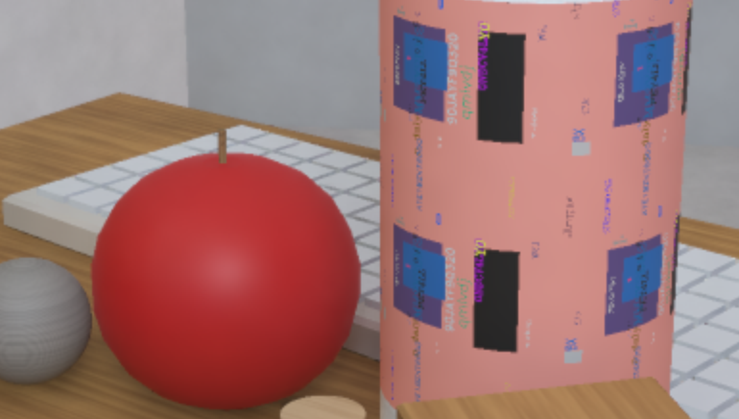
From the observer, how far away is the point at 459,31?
0.41m

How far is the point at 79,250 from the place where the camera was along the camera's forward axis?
67.0 centimetres

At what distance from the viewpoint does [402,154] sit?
430 mm

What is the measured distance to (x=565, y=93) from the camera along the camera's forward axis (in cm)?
40.6

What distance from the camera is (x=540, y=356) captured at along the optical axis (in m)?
0.43

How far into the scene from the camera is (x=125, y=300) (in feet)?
1.69

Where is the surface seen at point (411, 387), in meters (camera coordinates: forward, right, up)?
(0.446, 0.011, -0.044)

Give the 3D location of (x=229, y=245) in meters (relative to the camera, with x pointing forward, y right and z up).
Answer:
(0.507, -0.040, -0.010)

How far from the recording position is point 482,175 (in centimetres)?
41.5

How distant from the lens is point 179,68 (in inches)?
71.67

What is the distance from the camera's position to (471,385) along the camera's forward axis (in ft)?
1.42
